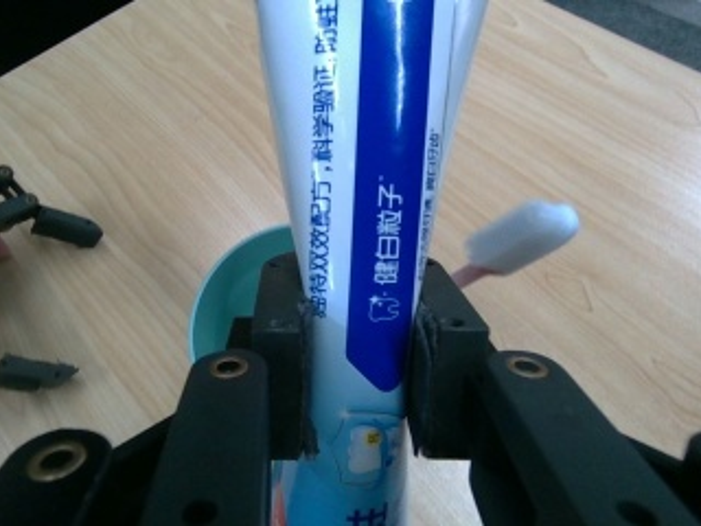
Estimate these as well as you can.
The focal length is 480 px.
Is point (178, 318) more remote from the camera than point (382, 314)? Reply YES or NO.
YES
Work out how far point (417, 375) is from the camera's viewpoint.
approx. 8.2 cm
Checking: how far is point (625, 261) from point (182, 147)?
approx. 30.8 cm
Tell me the distance from the camera to point (397, 316).
approx. 8.0 cm
What's the distance to point (182, 147) from the camera position?
approx. 35.1 cm
